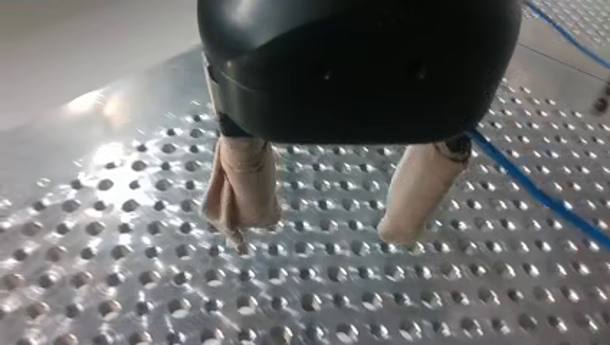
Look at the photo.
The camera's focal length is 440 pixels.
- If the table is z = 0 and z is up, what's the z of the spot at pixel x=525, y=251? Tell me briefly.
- Its height is 0 centimeters.
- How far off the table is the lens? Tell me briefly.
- It's 18 centimeters up.
